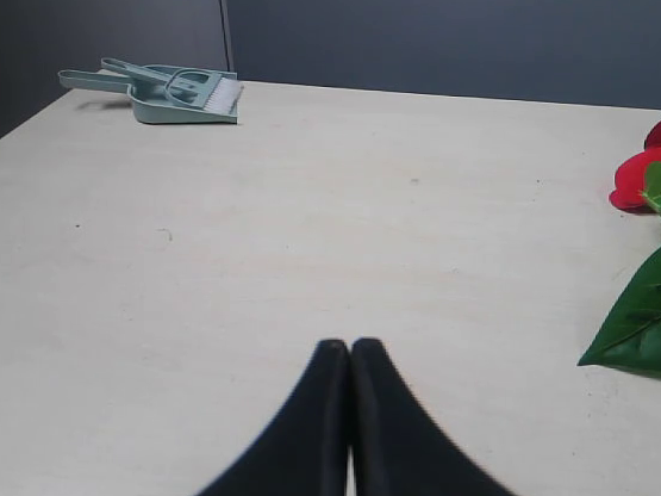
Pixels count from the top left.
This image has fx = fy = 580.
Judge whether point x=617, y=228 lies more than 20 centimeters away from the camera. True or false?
true

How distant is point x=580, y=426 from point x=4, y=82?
Around 87.2 centimeters.

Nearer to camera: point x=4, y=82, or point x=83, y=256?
Point x=83, y=256, I think.

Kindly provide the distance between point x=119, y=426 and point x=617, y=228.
Best guess: 36.8 centimeters.

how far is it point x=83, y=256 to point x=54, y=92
Approximately 55.1 centimeters.

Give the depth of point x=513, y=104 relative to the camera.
Depth: 62.5 centimeters.

